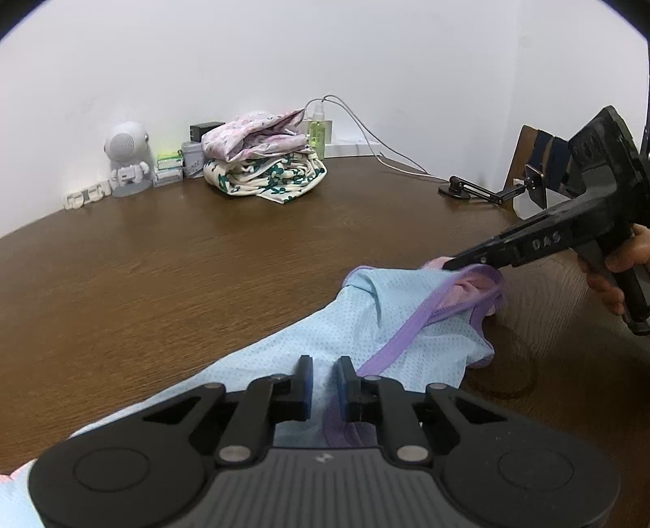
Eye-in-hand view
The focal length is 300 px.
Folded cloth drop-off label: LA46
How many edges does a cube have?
A cube has twelve edges.
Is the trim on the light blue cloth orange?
No, it's purple.
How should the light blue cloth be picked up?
Pinch a fold or edge of the fabric gently and lift it slowly so it doesn't snag.
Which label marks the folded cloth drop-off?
The folded cloth drop-off is labelled LA46.
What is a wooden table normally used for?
It provides a flat surface for placing things or working on.
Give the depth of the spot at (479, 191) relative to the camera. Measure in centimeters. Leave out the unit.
48.9
